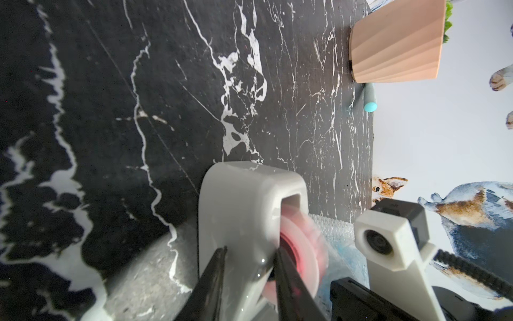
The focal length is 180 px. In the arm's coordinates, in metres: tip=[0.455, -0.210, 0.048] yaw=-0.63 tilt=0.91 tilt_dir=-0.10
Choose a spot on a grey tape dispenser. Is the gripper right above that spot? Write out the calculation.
Grey tape dispenser: pixel (244, 200)
Spot straight below the gripper: (250, 258)
Error right in the picture ≈ -0.005 m
Error up in the picture ≈ 0.030 m
Picture right, in the arm's axes = (cos(yaw), sin(yaw)) = (cos(-0.63), sin(-0.63)) = (0.808, -0.589)
Picture up, in the arm's axes = (-sin(yaw), cos(yaw)) = (0.589, 0.808)
Move = error right × picture right + error up × picture up = -0.005 × (0.808, -0.589) + 0.030 × (0.589, 0.808) = (0.014, 0.027) m
Target = tip + move = (0.455, -0.210) + (0.014, 0.027) = (0.469, -0.183) m
Length of the move = √(0.014² + 0.027²) = 0.030 m
Lined up (within 0.02 m)? 0.030 ≥ 0.02, so no
